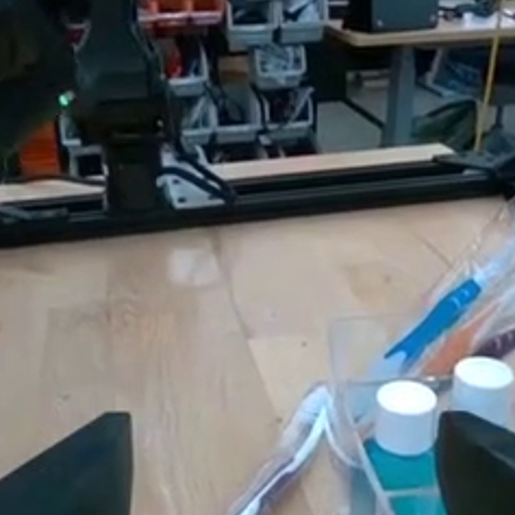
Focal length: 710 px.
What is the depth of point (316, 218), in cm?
67.6
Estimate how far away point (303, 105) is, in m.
2.187
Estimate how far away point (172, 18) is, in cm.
204.1
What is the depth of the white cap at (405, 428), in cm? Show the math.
Actual size ≈ 2.8 cm
Edges: (404, 455), (408, 381)
Apparent size = sqrt((408 - 404)^2 + (455 - 381)^2) = 74 px
Depth = focal length * actual size / apparent size = 710 * 2.8 / 74 = 26.9 cm
